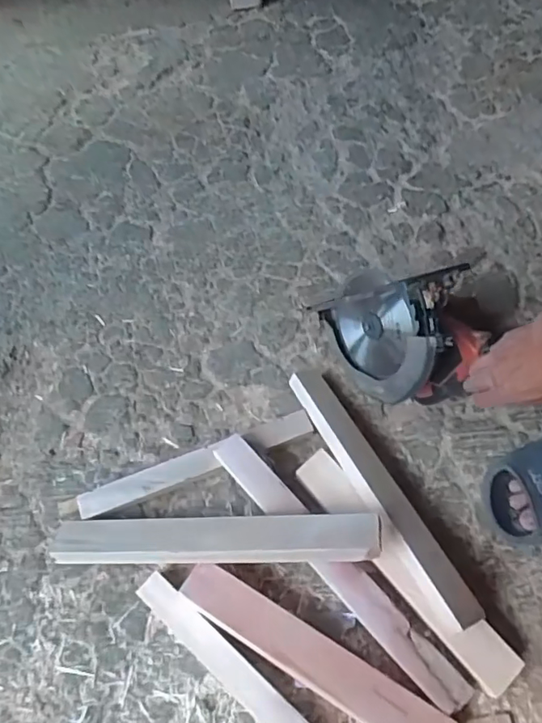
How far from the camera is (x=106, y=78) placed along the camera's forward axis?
1.24 metres

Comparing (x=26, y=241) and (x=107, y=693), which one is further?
(x=26, y=241)

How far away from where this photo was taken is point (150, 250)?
3.307 ft

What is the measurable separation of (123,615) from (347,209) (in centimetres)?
80.3

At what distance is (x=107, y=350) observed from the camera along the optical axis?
3.010ft

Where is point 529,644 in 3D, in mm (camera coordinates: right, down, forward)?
(336, 369, 693)

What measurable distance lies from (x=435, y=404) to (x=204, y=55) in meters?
1.00

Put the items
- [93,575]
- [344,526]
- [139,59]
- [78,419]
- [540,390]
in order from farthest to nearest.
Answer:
[139,59] → [78,419] → [93,575] → [344,526] → [540,390]

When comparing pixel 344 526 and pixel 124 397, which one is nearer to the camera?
pixel 344 526

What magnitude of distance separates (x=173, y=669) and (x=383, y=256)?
0.75 m

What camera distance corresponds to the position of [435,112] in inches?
46.97

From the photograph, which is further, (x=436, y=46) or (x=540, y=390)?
(x=436, y=46)

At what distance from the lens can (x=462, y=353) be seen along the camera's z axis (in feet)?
2.39

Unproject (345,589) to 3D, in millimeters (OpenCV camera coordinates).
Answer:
(98, 299, 697)

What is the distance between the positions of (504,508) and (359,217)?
1.922 feet

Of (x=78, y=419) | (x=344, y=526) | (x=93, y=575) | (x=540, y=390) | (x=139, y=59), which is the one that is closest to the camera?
(x=540, y=390)

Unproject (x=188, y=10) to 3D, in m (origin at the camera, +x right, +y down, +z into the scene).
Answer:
(-0.221, -0.933, 1.417)

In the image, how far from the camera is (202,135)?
1.15 metres

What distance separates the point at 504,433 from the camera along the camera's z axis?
2.728 ft

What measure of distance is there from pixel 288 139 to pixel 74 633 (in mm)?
995

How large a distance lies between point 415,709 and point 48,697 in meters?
0.46

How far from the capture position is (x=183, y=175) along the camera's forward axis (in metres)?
1.10

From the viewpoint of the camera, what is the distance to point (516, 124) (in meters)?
1.16
